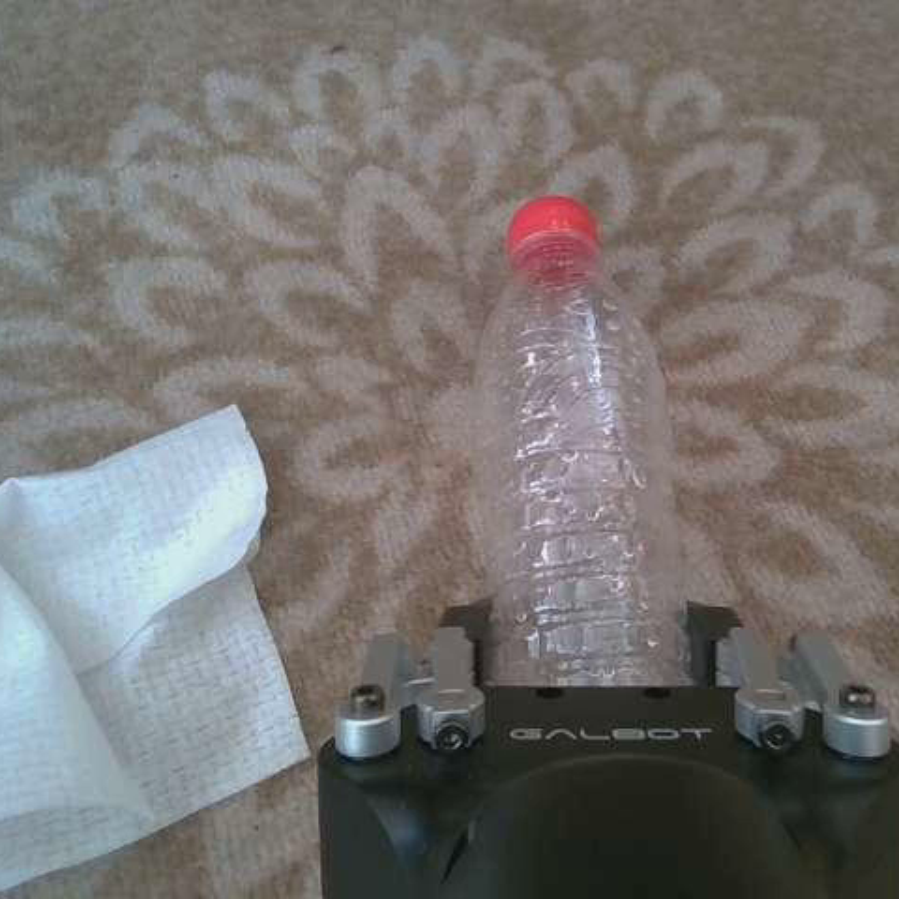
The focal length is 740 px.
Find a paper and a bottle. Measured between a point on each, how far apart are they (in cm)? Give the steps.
Paper: pixel (128, 701), depth ≈ 20.3 cm
Bottle: pixel (572, 426), depth ≈ 19.6 cm
Offset across the image ≈ 14.5 cm
Depth offset = 20.3 - 19.6 = 0.7 cm
Total distance = √(offset across the image² + depth offset²) = √(14.5² + 0.7²) = 14.5 cm
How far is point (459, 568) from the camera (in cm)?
23.6
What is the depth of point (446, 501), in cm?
24.6
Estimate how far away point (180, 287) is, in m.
0.279
